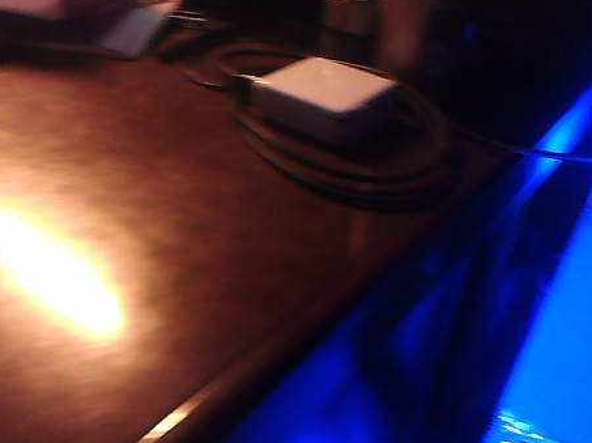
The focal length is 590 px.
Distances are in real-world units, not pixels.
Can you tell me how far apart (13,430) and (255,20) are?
49.3 centimetres

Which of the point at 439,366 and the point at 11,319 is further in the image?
the point at 439,366

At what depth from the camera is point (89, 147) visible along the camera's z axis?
1.279ft

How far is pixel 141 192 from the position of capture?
0.35 m

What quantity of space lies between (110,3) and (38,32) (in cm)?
7.2

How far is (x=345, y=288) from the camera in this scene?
29.3cm

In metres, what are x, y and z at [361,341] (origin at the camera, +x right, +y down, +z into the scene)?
(0.034, 0.063, 0.308)

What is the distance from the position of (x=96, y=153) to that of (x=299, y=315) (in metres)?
0.19

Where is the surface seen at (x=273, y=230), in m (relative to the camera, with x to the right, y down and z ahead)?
(-0.012, 0.005, 0.328)

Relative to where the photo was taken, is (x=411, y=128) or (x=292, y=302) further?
(x=411, y=128)

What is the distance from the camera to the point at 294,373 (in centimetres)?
25.8

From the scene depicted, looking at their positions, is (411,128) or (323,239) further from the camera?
(411,128)

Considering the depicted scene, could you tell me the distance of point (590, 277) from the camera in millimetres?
324

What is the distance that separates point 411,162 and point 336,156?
2.01 inches

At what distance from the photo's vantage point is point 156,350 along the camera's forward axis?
24.9 cm

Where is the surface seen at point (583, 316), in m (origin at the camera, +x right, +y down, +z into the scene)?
(0.168, 0.055, 0.336)

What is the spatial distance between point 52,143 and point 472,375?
2.738 ft

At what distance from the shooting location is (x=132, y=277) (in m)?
0.29

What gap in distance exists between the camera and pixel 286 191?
0.36 m

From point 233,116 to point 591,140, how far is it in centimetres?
43.0

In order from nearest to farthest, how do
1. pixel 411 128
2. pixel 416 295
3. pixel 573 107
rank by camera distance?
pixel 416 295, pixel 411 128, pixel 573 107

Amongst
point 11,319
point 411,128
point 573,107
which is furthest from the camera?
point 573,107

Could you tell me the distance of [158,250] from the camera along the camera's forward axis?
306mm
